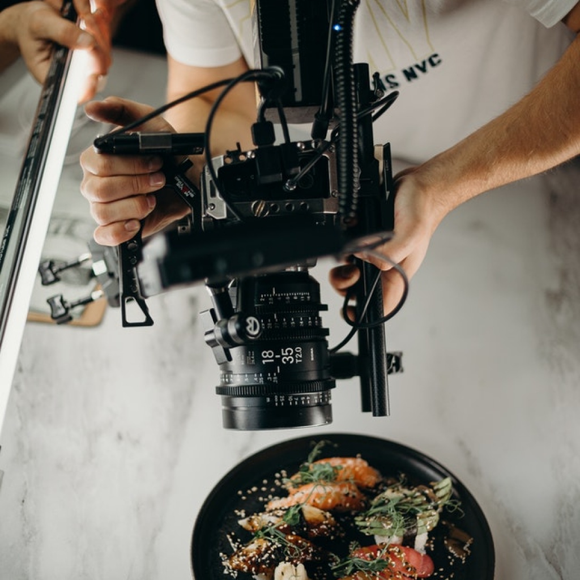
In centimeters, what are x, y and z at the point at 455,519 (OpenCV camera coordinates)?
(23, 32, 84)

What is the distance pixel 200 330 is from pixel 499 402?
526mm

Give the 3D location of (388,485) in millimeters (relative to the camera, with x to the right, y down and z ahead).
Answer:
(145, 289, 894)

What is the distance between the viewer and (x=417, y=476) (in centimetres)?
90

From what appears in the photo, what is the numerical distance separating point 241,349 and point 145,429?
1.62 ft

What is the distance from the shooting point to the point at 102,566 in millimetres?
899

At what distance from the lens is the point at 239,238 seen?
35 centimetres

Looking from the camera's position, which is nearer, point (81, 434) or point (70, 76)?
point (70, 76)

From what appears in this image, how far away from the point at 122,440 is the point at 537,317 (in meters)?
0.74

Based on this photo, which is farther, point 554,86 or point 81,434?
point 81,434

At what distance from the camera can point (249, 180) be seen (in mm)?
543

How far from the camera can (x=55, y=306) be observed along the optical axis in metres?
0.87

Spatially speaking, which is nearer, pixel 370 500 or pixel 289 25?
pixel 289 25

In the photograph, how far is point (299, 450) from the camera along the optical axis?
3.06ft

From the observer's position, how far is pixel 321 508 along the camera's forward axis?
34.0 inches

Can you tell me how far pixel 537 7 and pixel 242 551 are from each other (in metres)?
0.75

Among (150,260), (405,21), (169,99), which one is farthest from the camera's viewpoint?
(169,99)

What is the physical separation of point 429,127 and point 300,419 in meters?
0.63

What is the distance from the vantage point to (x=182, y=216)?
0.72 m

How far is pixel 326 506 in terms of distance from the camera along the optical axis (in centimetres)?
86

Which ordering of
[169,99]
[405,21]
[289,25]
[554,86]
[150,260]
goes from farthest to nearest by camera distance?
[169,99], [405,21], [554,86], [289,25], [150,260]

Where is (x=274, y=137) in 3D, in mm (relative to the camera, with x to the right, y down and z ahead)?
(-13, -132, 523)

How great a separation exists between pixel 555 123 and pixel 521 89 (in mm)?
309
